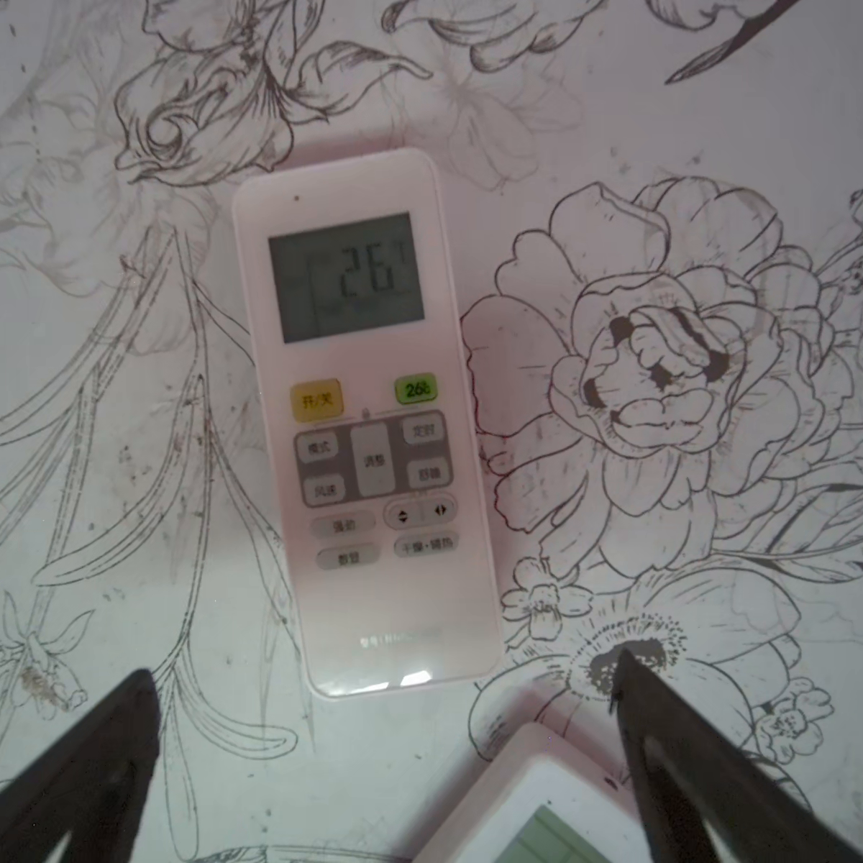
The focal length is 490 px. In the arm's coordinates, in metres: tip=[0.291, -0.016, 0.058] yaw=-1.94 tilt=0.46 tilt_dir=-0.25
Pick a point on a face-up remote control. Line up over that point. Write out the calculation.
Face-up remote control: pixel (364, 418)
Spot straight below the gripper: (388, 618)
Error right in the picture ≈ -0.006 m
Error up in the picture ≈ 0.050 m
Picture right, in the arm's axes = (cos(yaw), sin(yaw)) = (cos(-1.94), sin(-1.94)) = (-0.361, -0.933)
Picture up, in the arm's axes = (-sin(yaw), cos(yaw)) = (0.933, -0.361)
Move = error right × picture right + error up × picture up = -0.006 × (-0.361, -0.933) + 0.050 × (0.933, -0.361) = (0.049, -0.012) m
Goal = tip + move = (0.291, -0.016) + (0.049, -0.012) = (0.340, -0.028) m
Distance to move = √(0.049² + (-0.012)²) = 0.050 m
Lined up to begin with (within 0.02 m)? 0.050 ≥ 0.02, so no
